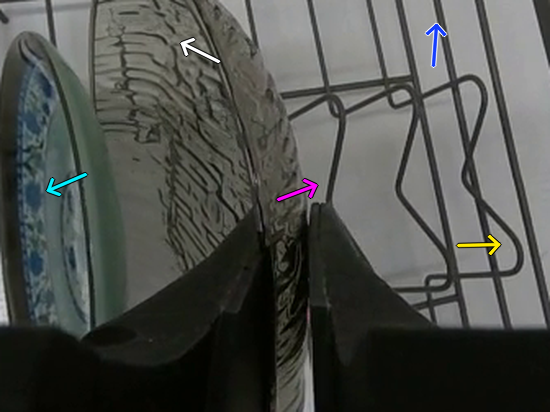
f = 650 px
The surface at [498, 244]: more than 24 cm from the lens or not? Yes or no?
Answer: yes
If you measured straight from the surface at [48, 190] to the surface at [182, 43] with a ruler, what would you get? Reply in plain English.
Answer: I get 12.9 cm.
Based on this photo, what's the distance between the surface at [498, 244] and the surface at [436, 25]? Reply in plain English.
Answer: Estimated: 12.2 cm.
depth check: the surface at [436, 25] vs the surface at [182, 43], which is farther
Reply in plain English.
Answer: It would be the surface at [436, 25].
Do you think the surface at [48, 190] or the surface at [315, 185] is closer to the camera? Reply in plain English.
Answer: I'd say the surface at [48, 190].
